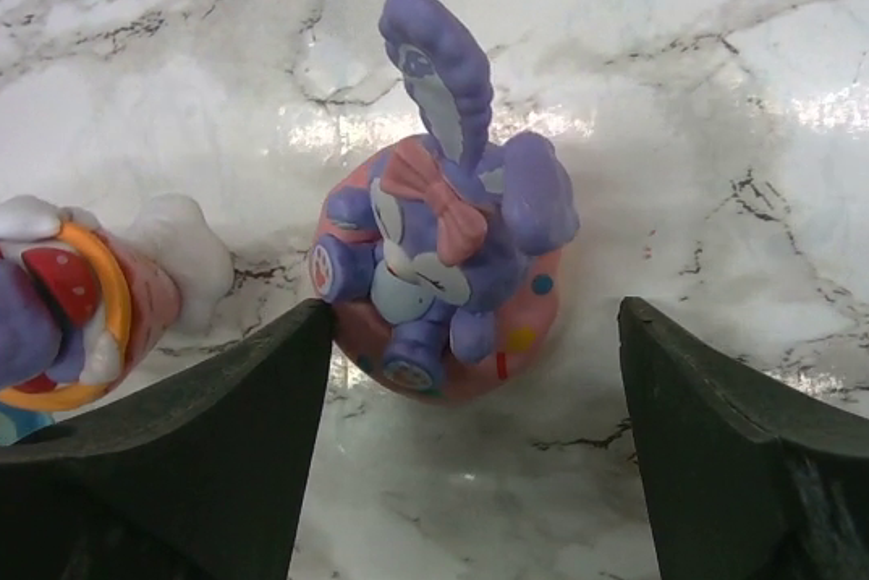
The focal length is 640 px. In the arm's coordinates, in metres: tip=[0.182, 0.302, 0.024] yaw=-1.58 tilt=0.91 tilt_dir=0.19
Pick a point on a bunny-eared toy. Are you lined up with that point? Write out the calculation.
Bunny-eared toy: at (444, 234)
Where the gripper would land if lowered straight down: (475, 317)
Error right in the image ≈ 0.004 m
Error up in the image ≈ 0.019 m
Image right, in the arm's axes = (cos(yaw), sin(yaw)) = (cos(-1.58), sin(-1.58)) = (-0.009, -1.000)
Image up, in the arm's axes = (-sin(yaw), cos(yaw)) = (1.000, -0.009)
Move = error right × image right + error up × image up = 0.004 × (-0.009, -1.000) + 0.019 × (1.000, -0.009) = (0.019, -0.004) m
Goal = tip + move = (0.182, 0.302) + (0.019, -0.004) = (0.201, 0.298) m
Length of the move = √(0.019² + (-0.004)²) = 0.019 m
Lined up (within 0.02 m)? 0.019 < 0.02, so yes
